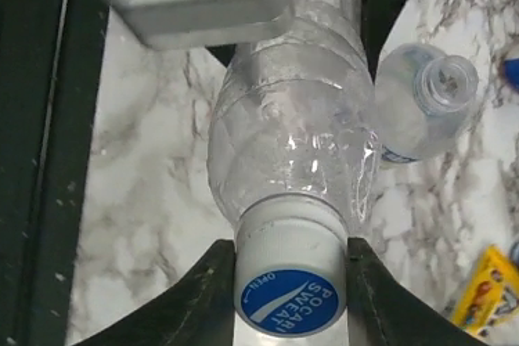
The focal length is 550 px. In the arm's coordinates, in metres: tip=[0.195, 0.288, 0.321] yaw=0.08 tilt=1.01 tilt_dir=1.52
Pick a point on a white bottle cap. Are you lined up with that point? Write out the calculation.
White bottle cap: pixel (291, 238)
Going straight down, the gripper lands at: (292, 251)
Offset right in the image ~ -0.004 m
Offset up in the image ~ 0.003 m
Image right, in the arm's axes = (cos(yaw), sin(yaw)) = (cos(0.08), sin(0.08)) = (0.997, 0.080)
Image up, in the arm's axes = (-sin(yaw), cos(yaw)) = (-0.080, 0.997)
Move = offset right * image right + offset up * image up = -0.004 * (0.997, 0.080) + 0.003 * (-0.080, 0.997) = (-0.004, 0.003) m
Target = tip + move = (0.195, 0.288) + (-0.004, 0.003) = (0.191, 0.291) m
Distance to move = sqrt((-0.004)**2 + 0.003**2) = 0.005 m
Lined up (within 0.02 m)? 0.005 < 0.02, so yes
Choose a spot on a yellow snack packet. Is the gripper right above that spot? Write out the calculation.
Yellow snack packet: pixel (497, 294)
Going straight down, the gripper lands at: (292, 251)
Offset right in the image ~ 0.219 m
Offset up in the image ~ -0.042 m
Image right, in the arm's axes = (cos(yaw), sin(yaw)) = (cos(0.08), sin(0.08)) = (0.997, 0.080)
Image up, in the arm's axes = (-sin(yaw), cos(yaw)) = (-0.080, 0.997)
Move = offset right * image right + offset up * image up = 0.219 * (0.997, 0.080) + (-0.042) * (-0.080, 0.997) = (0.222, -0.024) m
Target = tip + move = (0.195, 0.288) + (0.222, -0.024) = (0.417, 0.264) m
Distance to move = sqrt(0.222**2 + (-0.024)**2) = 0.223 m
Lined up (within 0.02 m)? 0.223 >= 0.02, so no
